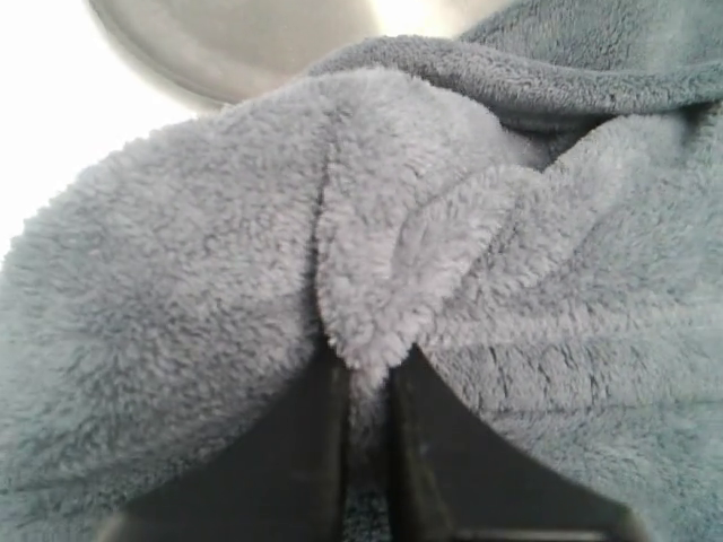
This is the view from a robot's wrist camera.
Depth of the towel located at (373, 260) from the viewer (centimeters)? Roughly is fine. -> The towel located at (373, 260) sits 11 cm from the camera.
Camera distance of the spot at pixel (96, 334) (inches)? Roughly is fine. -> The estimated depth of the spot at pixel (96, 334) from the camera is 4 in.
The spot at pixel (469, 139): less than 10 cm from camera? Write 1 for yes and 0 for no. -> 0
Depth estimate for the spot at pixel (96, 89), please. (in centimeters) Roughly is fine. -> The spot at pixel (96, 89) is at a depth of 28 cm.
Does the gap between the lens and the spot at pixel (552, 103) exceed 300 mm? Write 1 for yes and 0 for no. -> 0
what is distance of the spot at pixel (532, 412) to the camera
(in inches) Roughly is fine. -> Seen from the camera, the spot at pixel (532, 412) lies at a depth of 5 in.
